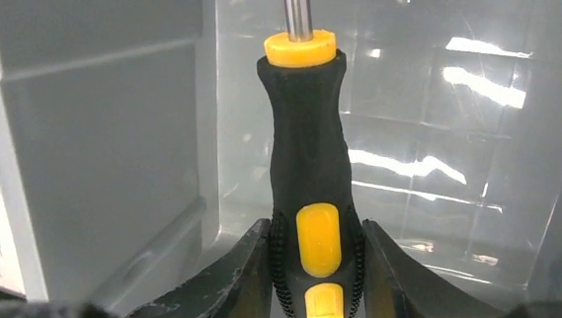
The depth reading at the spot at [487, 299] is 30.4 cm.
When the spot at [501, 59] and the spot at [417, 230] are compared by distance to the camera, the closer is the spot at [501, 59].
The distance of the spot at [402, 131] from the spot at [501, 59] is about 7.6 cm.
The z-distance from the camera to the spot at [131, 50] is 23.1 cm.
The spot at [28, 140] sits 17.7 cm from the camera.
